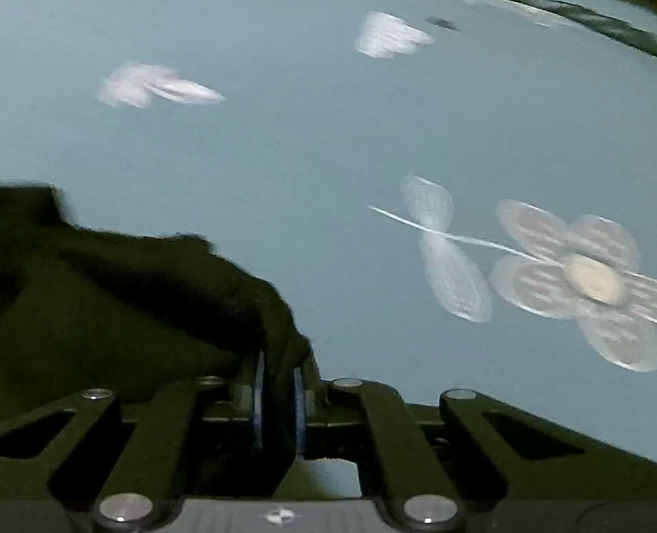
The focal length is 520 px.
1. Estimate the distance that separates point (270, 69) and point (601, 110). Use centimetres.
37.3
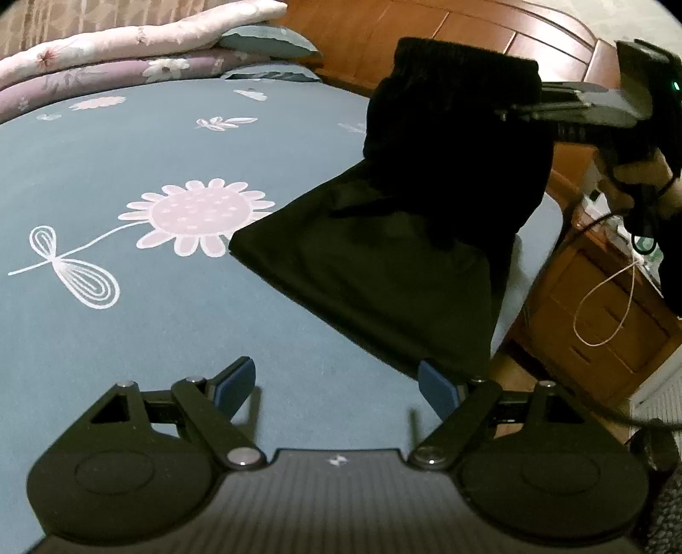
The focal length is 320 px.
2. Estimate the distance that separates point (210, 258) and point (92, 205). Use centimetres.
15.2
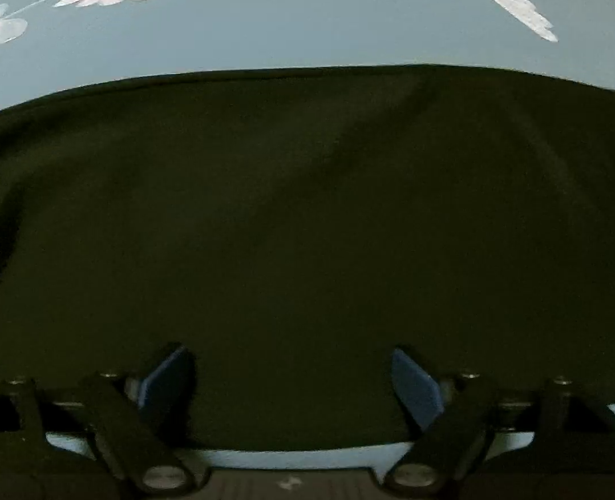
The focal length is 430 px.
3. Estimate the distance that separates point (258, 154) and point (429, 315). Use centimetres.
10.2
